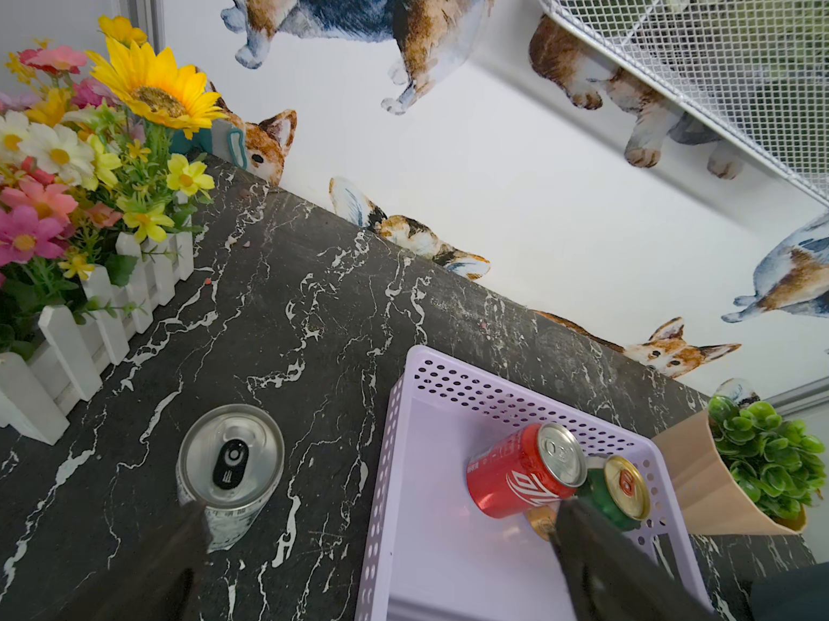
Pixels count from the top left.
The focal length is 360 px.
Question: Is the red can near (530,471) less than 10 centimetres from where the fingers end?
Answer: Nope.

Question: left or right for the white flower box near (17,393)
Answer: Left.

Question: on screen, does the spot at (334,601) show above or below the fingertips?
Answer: Below.

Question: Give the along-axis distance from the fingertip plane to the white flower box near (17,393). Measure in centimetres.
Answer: 11.8 centimetres.

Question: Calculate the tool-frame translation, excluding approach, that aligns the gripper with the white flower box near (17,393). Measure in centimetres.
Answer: Left: 23.1 centimetres, then down: 5.5 centimetres.

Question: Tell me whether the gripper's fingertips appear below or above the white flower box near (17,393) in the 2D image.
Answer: Below.

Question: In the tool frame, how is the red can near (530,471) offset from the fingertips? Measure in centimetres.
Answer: Right: 12.9 centimetres, then down: 17.8 centimetres, then forward: 16.9 centimetres.

